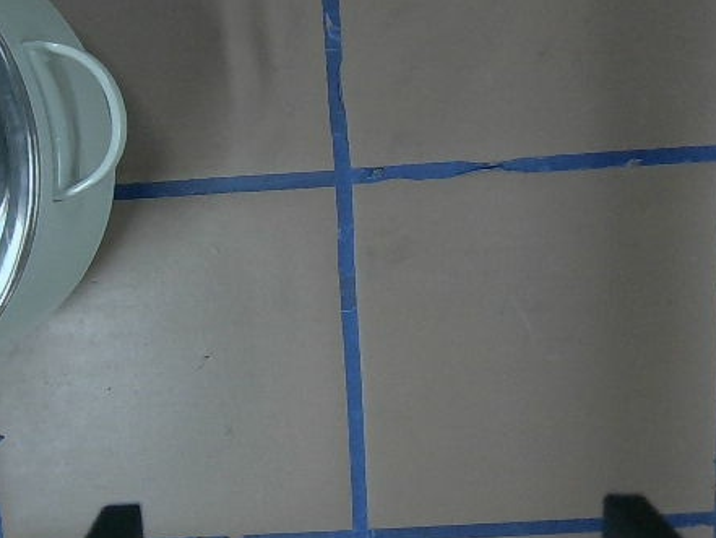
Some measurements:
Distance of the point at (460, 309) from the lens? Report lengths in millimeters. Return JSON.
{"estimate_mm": 479}

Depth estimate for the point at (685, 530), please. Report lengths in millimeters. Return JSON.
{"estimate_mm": 513}

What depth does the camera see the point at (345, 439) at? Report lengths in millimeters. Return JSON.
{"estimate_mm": 493}

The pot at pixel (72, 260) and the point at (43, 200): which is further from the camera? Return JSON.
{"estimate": "pot at pixel (72, 260)"}

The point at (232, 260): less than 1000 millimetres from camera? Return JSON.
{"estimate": true}

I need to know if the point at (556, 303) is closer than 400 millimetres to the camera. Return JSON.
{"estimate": false}

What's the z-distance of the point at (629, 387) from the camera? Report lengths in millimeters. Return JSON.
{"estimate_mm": 493}

